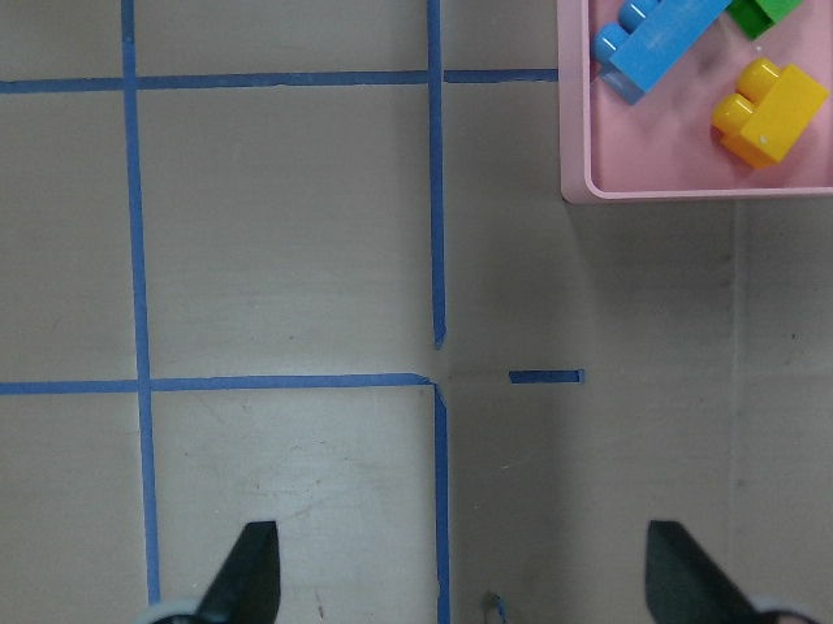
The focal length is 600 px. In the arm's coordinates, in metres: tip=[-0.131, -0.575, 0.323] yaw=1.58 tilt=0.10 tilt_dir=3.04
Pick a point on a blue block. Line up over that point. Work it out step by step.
Blue block: pixel (638, 48)
Going straight down, the gripper lands at: (434, 378)
Error right in the picture: about 0.151 m
Error up in the picture: about 0.244 m
Picture right, in the arm's axes = (cos(yaw), sin(yaw)) = (cos(1.58), sin(1.58)) = (-0.009, 1.000)
Picture up, in the arm's axes = (-sin(yaw), cos(yaw)) = (-1.000, -0.009)
Move = error right * picture right + error up * picture up = 0.151 * (-0.009, 1.000) + 0.244 * (-1.000, -0.009) = (-0.245, 0.149) m
New position = tip + move = (-0.131, -0.575) + (-0.245, 0.149) = (-0.376, -0.426) m
Distance to move = sqrt((-0.245)^2 + 0.149^2) = 0.287 m
Lined up already (within 0.02 m)? 0.287 >= 0.02, so no
